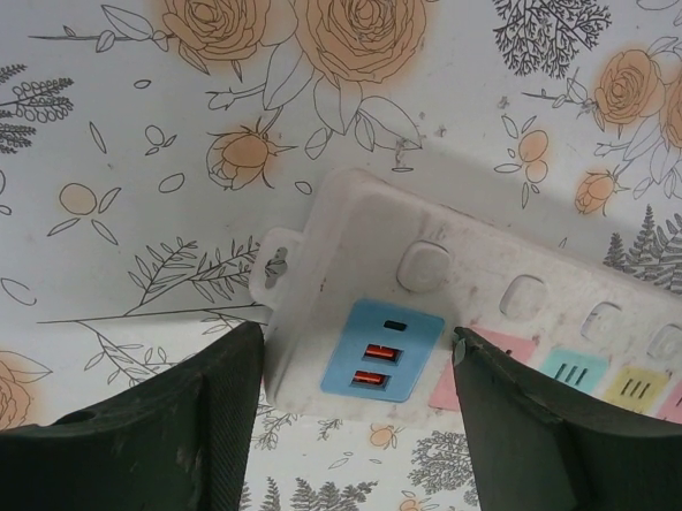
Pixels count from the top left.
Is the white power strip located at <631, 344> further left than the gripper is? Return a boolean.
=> false
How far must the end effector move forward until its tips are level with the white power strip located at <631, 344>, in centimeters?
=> 1.5 cm
